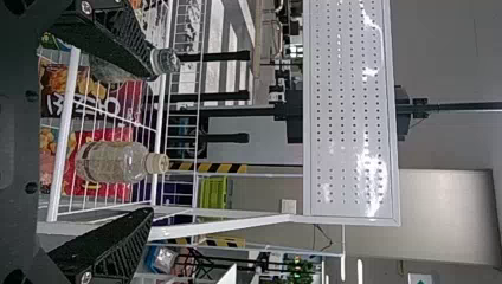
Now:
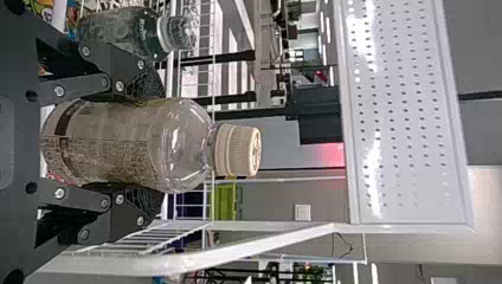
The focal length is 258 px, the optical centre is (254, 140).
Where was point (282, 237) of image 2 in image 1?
[240, 221]
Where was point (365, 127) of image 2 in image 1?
[320, 137]
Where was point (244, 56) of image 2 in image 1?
[239, 56]
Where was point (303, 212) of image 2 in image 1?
[291, 207]
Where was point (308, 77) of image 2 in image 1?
hidden
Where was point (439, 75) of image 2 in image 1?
[384, 97]
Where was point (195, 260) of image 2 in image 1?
[170, 232]
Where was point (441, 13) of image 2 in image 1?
[390, 45]
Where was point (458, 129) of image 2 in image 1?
[394, 142]
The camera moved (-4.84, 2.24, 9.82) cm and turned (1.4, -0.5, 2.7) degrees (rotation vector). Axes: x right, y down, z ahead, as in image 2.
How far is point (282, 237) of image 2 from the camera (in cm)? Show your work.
Same point in image 1: (240, 221)
Lens distortion: small
Corrected for the turn = (240, 221) rotated by (-1.4, 0.5, -2.7) degrees = (246, 228)
Disparity in x = 246 - 282 = -36 px
Pixels from centre = 246 - 254 = -8 px
Depth = (focal length × move right - pixels from centre × move ahead) / disparity = (258 × (-4.84) - (-8) × 9.82) / (-36) = (-1248.72 - (-78.56)) / (-36) = -1170.16 / (-36) = 32.5 cm
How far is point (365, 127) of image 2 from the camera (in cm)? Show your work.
Same point in image 1: (320, 137)
Lens distortion: small
Corrected for the turn = (320, 137) rotated by (-1.4, 0.5, -2.7) degrees = (322, 140)
Disparity in x = 322 - 365 = -43 px
Pixels from centre = 322 - 254 = 68 px
Depth = (focal length × move right - pixels from centre × move ahead) / disparity = (258 × (-4.84) - 68 × 9.82) / (-43) = (-1248.72 - 667.76) / (-43) = -1916.48 / (-43) = 44.6 cm
